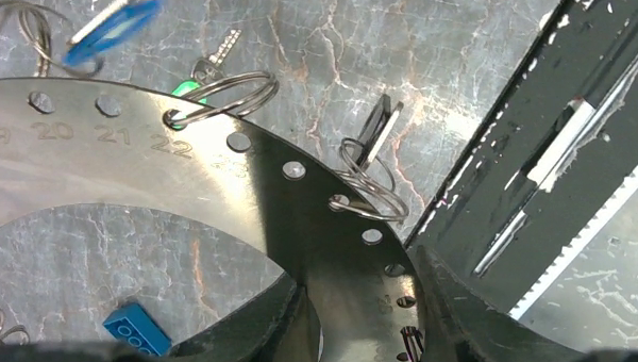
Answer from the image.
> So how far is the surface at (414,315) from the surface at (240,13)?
0.278 m
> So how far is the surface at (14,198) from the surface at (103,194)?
0.017 m
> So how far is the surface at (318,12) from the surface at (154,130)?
0.258 m
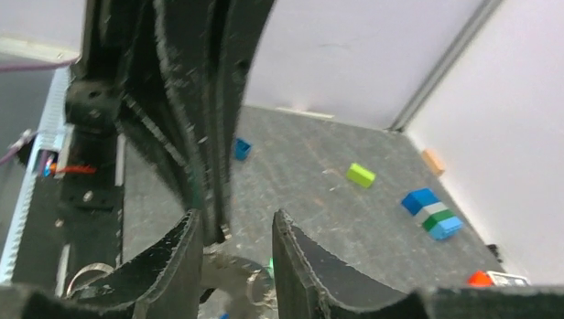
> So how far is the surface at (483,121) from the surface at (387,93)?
0.235 m
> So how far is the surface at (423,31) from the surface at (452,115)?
0.209 m
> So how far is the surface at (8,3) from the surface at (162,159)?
0.695 m
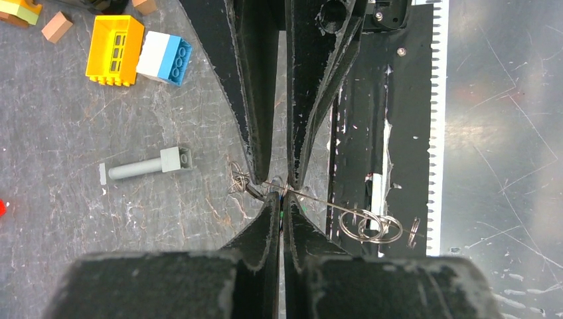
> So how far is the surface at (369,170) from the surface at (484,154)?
0.130 m
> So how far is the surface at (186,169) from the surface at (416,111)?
0.318 m
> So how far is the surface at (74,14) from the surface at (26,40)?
0.111 m
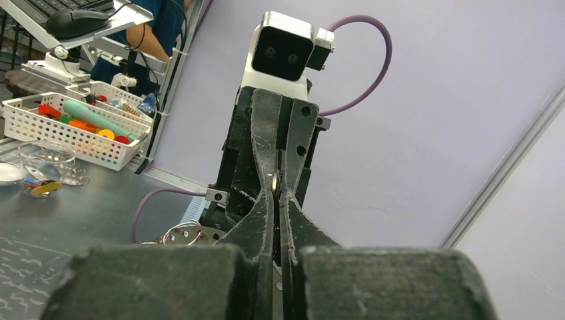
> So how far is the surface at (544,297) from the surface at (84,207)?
1.075 m
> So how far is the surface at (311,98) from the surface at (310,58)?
0.592 m
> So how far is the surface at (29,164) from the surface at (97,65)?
0.696 m
